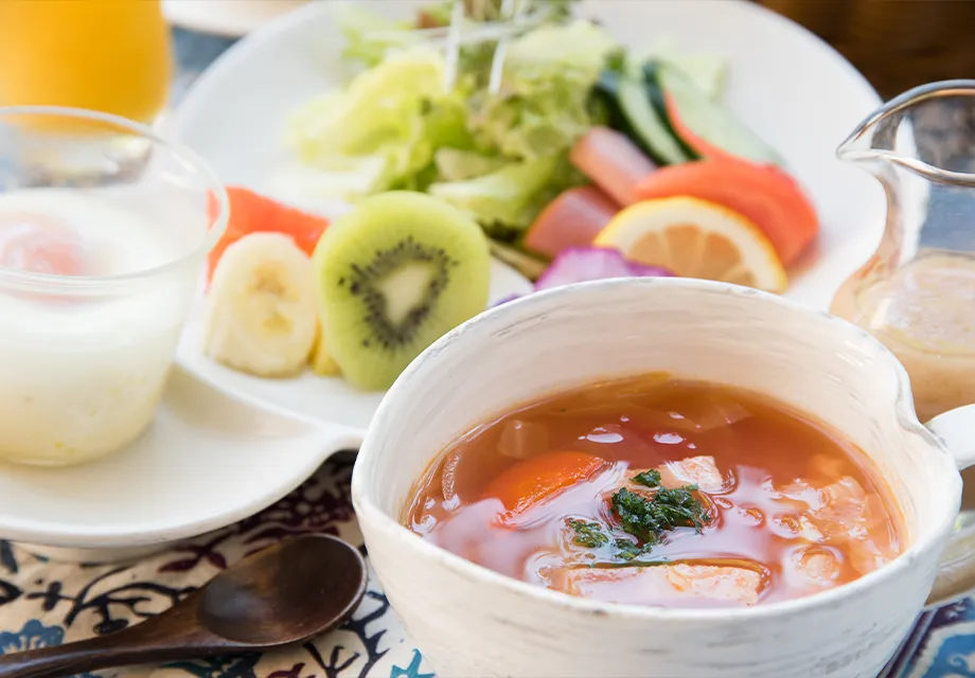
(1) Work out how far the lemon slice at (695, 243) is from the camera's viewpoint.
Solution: Around 460 millimetres
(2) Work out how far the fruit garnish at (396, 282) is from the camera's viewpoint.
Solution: Around 423 millimetres
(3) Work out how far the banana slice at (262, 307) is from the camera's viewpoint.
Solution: Around 420 millimetres
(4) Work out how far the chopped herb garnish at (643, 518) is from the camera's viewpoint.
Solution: Around 285 millimetres
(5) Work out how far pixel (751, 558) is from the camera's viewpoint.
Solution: Around 281 millimetres
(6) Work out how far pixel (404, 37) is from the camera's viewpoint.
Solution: Around 564 millimetres
